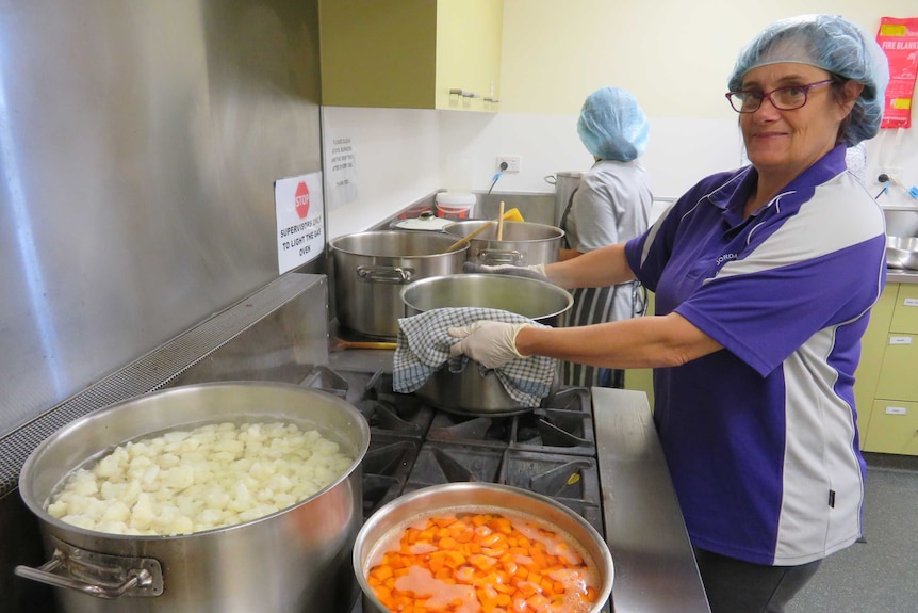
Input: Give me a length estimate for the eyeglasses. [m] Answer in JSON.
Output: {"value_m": 0.15}
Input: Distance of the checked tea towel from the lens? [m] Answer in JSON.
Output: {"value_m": 1.35}
